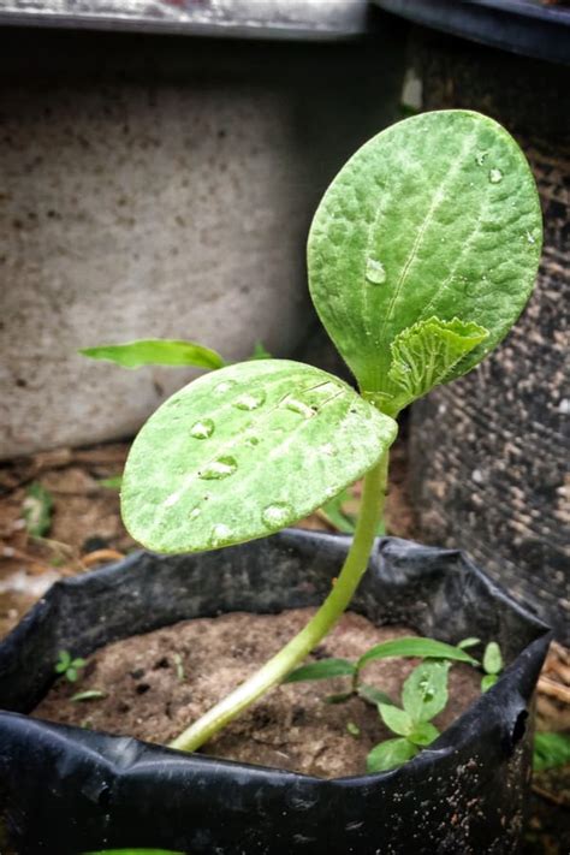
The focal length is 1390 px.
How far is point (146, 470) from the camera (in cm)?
22.6
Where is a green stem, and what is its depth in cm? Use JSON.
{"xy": [310, 628], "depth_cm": 27.6}
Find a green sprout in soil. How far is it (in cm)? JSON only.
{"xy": [392, 332], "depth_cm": 24.9}
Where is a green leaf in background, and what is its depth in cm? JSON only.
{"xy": [431, 247], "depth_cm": 24.4}
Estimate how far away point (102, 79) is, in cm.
40.0
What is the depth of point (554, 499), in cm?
36.3
